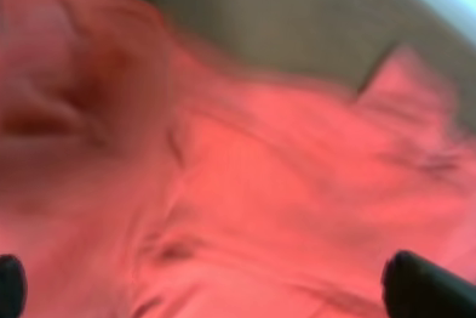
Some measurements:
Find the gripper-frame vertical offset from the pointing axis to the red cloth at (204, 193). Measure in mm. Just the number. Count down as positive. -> 122
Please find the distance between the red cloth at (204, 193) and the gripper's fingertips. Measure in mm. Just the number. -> 245
